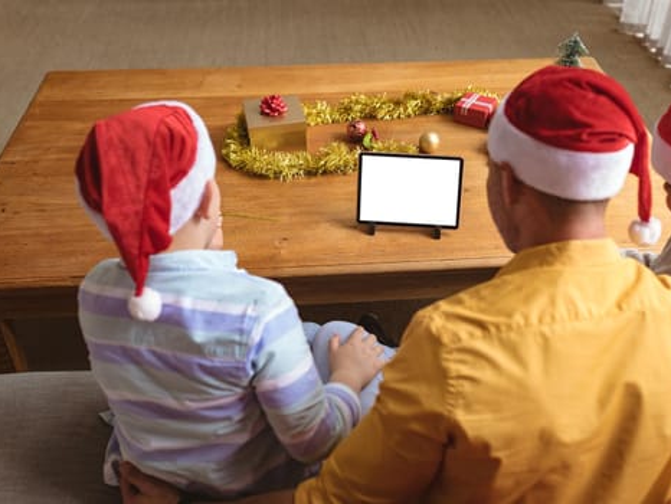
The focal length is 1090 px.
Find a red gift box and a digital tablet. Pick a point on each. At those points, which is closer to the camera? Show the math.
Red gift box: pixel (474, 110), depth ≈ 292.1 cm
Digital tablet: pixel (409, 189), depth ≈ 254.8 cm
Depths: 254.8 < 292.1
Closer to the camera: digital tablet
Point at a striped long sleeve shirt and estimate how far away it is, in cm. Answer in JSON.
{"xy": [212, 375], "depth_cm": 185.2}
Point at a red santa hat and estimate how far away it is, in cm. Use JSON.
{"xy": [144, 185], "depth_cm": 173.8}
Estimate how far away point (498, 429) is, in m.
1.69
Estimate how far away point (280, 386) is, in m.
1.87
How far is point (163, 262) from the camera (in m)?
1.83
